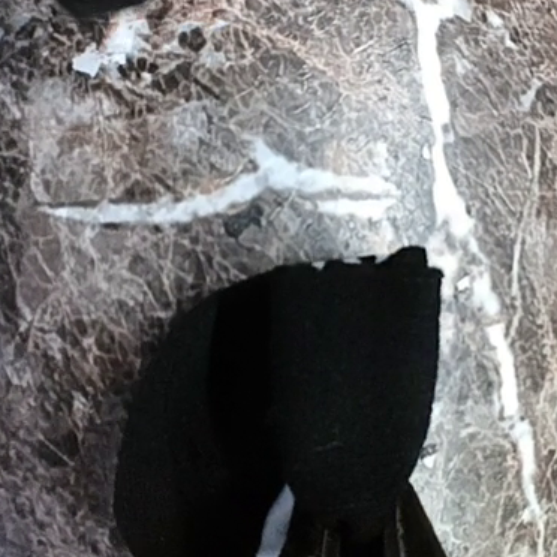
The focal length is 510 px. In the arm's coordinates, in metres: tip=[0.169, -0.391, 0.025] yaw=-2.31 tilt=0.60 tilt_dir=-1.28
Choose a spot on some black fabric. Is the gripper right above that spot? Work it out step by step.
Black fabric: pixel (294, 379)
Going straight down, the gripper lands at: (362, 503)
Offset right in the image ≈ -0.013 m
Offset up in the image ≈ 0.027 m
Image right, in the arm's axes = (cos(yaw), sin(yaw)) = (cos(-2.31), sin(-2.31)) = (-0.674, -0.739)
Image up, in the arm's axes = (-sin(yaw), cos(yaw)) = (0.739, -0.674)
Move = offset right × image right + offset up × image up = -0.013 × (-0.674, -0.739) + 0.027 × (0.739, -0.674) = (0.029, -0.009) m
Target = tip + move = (0.169, -0.391) + (0.029, -0.009) = (0.198, -0.400) m
Length of the move = √(0.029² + (-0.009)²) = 0.030 m
Lined up (within 0.02 m)? 0.030 ≥ 0.02, so no
